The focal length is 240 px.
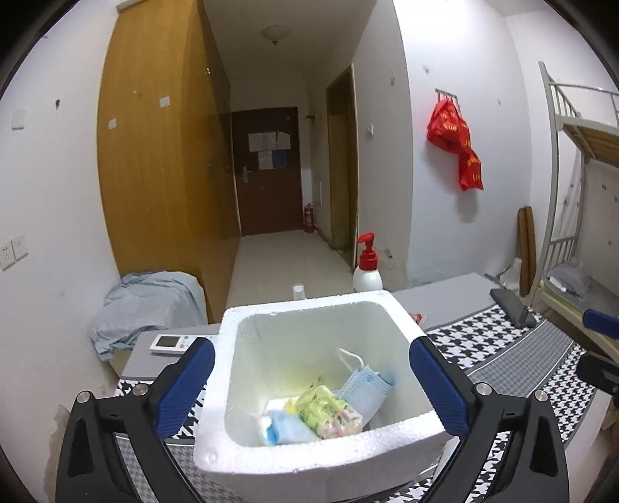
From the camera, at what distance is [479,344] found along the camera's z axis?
0.356 m

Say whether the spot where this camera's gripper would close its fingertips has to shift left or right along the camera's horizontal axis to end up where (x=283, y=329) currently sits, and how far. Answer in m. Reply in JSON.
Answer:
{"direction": "left", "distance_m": 0.029}

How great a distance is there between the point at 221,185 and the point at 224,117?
1045 millimetres

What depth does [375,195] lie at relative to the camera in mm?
1739

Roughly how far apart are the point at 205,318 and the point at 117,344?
1.829 ft

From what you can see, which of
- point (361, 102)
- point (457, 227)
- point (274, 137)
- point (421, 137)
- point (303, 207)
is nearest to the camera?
point (421, 137)

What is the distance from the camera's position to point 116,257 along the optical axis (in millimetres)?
1124

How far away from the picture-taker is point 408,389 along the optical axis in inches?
6.94

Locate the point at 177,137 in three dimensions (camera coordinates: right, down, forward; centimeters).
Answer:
(-70.2, -69.1, 96.8)

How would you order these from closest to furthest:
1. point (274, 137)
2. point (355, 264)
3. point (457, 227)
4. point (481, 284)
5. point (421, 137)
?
point (481, 284) → point (421, 137) → point (457, 227) → point (355, 264) → point (274, 137)

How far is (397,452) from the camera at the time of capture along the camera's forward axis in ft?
0.333

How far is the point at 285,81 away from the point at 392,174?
2.913 meters

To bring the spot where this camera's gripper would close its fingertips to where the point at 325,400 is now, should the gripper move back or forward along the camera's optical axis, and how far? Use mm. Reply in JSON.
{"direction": "forward", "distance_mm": 74}

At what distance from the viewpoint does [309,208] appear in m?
3.700

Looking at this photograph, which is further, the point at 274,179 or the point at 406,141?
the point at 274,179

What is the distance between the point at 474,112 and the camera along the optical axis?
1.100 metres

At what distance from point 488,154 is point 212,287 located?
224.4 centimetres

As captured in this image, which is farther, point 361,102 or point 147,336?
point 361,102

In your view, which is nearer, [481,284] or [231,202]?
[481,284]

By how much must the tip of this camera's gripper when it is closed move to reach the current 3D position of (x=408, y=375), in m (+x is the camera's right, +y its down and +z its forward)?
(0.084, 0.057, 0.048)

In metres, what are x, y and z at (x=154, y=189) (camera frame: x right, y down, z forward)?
(-0.855, -0.435, 1.046)

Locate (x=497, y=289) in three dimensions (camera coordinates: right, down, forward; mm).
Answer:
(497, 55, 494)

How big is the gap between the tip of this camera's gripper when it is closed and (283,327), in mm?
118

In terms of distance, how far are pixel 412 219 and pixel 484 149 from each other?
873 millimetres

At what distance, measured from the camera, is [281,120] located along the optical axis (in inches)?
124.99

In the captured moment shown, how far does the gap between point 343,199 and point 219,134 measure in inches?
63.95

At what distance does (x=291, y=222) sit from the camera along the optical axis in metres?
3.878
